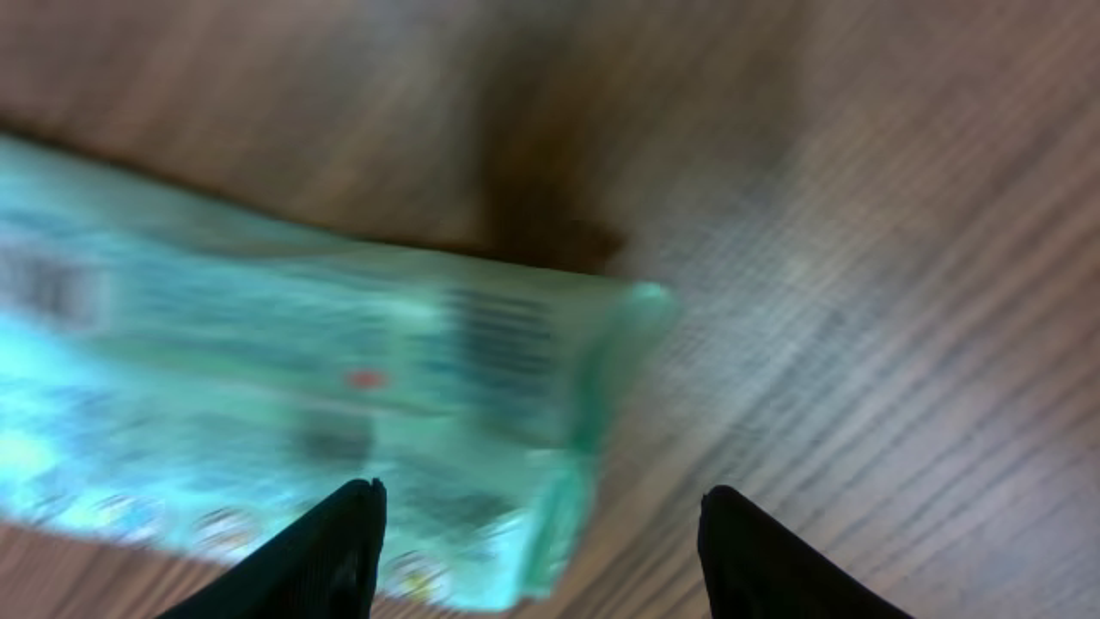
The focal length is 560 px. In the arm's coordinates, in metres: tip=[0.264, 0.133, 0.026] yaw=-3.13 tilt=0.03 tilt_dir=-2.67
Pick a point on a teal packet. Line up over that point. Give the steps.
Teal packet: at (253, 360)
Where the gripper would land: (542, 406)
Gap right in the picture ≈ -0.056 m
Gap up in the picture ≈ 0.018 m
Picture right, in the arm's axes = (cos(yaw), sin(yaw)) = (cos(-3.13), sin(-3.13)) = (-1.000, -0.012)
Picture up, in the arm's axes = (-sin(yaw), cos(yaw)) = (0.012, -1.000)
Move = gap right × picture right + gap up × picture up = -0.056 × (-1.000, -0.012) + 0.018 × (0.012, -1.000) = (0.056, -0.017) m
Target = tip + move = (0.264, 0.133) + (0.056, -0.017) = (0.320, 0.116) m
Distance to move = √(0.056² + (-0.017)²) = 0.059 m
Already lined up (within 0.02 m)? 0.059 ≥ 0.02, so no
